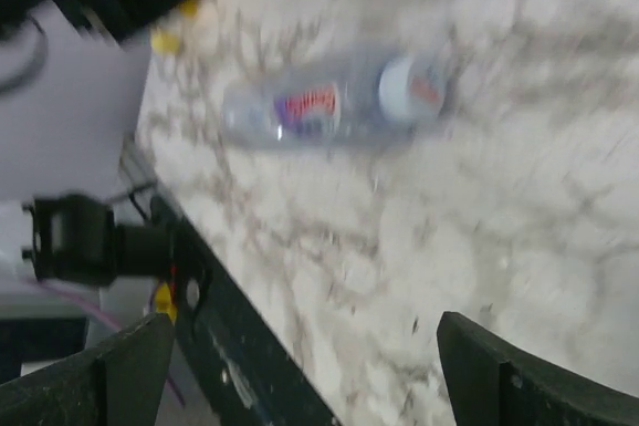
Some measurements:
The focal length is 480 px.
The straight-line distance between the gripper tips and the bottle at pixel (354, 99) is 0.14 metres.
